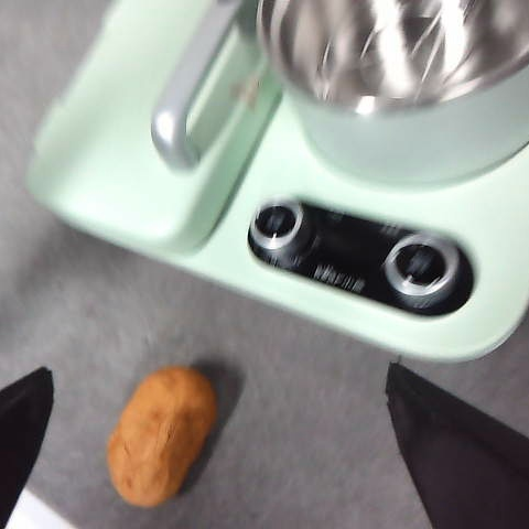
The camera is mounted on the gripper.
If a horizontal line swept up the image from its bottom edge, which would it touch first, the chrome handle at pixel [174, 146] or the potato at pixel [168, 419]? The potato.
Which side of the photo is the chrome handle at pixel [174, 146] on, left or right? Left.
